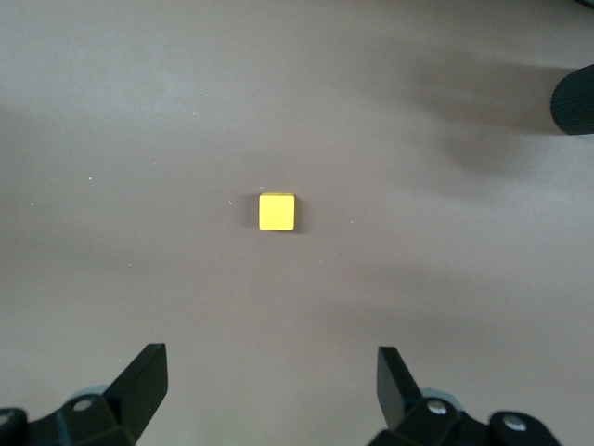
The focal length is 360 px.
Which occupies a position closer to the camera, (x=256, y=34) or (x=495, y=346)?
(x=256, y=34)

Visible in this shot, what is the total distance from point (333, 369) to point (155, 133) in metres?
0.479

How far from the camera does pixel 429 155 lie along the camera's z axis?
55.1cm

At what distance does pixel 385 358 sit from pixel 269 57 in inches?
19.42

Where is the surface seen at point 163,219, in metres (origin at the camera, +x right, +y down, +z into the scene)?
(-0.214, -0.007, 0.566)

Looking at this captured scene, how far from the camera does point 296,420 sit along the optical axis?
626 mm

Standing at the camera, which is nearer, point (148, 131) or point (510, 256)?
point (148, 131)

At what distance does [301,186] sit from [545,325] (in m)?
0.472

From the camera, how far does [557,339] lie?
1.977 ft

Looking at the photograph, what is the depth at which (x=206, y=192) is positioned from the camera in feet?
1.834

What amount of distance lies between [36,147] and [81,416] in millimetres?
587

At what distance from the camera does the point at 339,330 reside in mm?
598

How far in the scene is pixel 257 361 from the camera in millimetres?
607

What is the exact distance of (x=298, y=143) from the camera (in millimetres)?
547

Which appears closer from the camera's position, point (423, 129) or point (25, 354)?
point (423, 129)

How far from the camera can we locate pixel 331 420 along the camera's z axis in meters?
0.627

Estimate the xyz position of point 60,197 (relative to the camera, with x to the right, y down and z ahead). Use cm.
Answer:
(-37.5, -4.2, 55.9)
